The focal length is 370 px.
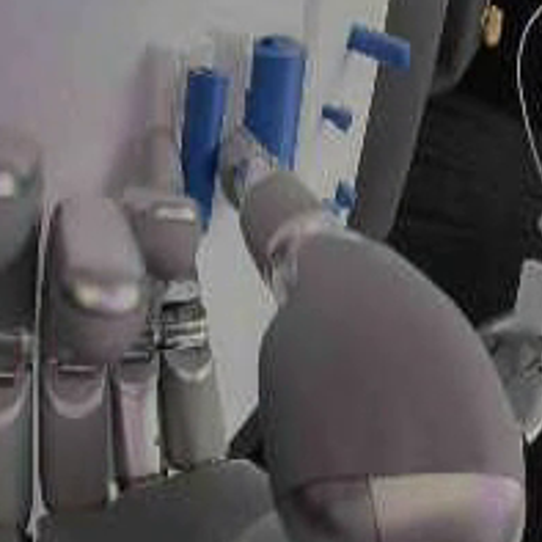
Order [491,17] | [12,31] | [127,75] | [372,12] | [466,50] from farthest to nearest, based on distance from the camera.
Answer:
[491,17]
[466,50]
[372,12]
[127,75]
[12,31]

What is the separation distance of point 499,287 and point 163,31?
1.54 m

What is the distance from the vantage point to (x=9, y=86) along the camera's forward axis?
0.267 ft

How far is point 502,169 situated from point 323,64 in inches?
86.43

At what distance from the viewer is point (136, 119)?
127 millimetres

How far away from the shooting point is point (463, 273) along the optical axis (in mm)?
1345

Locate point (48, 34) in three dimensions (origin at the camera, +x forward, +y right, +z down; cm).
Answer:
(8.5, -6.3, -5.5)

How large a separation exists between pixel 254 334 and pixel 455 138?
7.306 ft

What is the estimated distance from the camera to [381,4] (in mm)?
284

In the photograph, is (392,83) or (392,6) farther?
(392,83)

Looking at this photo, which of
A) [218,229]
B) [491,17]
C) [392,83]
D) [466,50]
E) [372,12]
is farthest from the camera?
[491,17]

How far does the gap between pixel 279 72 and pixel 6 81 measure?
0.334 feet

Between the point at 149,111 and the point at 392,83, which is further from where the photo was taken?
the point at 392,83

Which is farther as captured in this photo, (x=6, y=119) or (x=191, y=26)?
(x=191, y=26)

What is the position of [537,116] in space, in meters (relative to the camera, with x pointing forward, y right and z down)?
(2.537, 2.222, -0.973)

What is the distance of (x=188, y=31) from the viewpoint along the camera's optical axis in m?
0.13

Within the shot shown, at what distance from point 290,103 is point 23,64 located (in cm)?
10.5

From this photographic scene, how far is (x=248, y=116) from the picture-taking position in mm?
154

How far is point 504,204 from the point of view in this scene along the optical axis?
66.87 inches

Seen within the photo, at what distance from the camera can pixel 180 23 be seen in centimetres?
12.5

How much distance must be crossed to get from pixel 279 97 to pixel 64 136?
86 mm

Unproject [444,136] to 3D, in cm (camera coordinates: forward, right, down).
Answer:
(208.3, 106.8, -64.2)

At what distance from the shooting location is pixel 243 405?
0.35 meters
